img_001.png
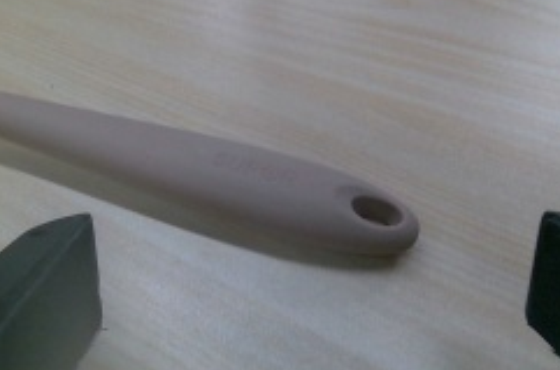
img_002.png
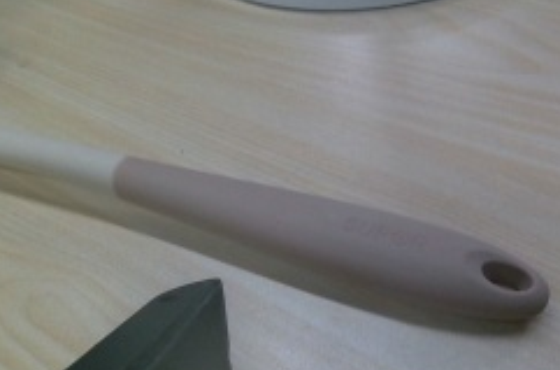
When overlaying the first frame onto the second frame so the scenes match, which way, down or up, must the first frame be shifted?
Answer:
down
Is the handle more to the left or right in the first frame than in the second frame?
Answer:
left
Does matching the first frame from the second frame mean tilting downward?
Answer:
yes
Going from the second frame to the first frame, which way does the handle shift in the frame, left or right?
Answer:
left
